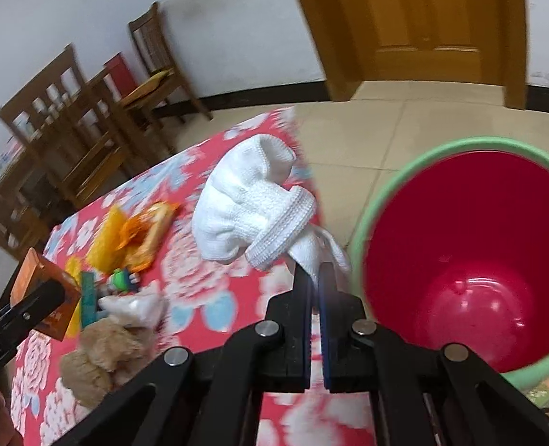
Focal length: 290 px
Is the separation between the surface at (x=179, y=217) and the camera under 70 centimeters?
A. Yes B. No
A

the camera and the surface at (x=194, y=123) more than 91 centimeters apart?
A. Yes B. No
A

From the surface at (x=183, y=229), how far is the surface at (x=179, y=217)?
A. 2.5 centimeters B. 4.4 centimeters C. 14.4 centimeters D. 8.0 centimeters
A

